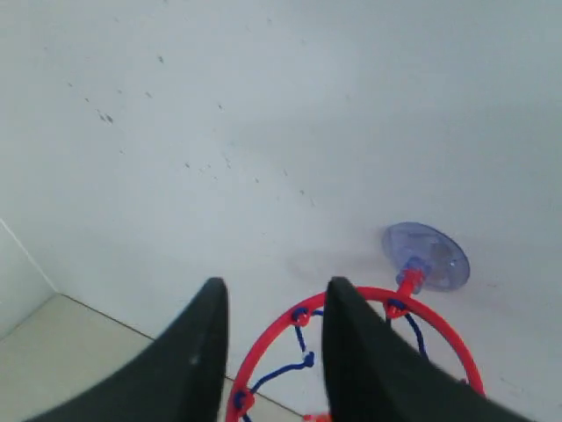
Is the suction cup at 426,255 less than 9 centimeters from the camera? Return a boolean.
false
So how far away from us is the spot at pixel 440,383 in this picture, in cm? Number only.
6.9
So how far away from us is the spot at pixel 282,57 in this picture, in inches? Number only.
7.3
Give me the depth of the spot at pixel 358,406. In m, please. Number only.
0.077
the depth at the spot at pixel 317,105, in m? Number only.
0.190
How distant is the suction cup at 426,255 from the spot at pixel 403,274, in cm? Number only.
1.4
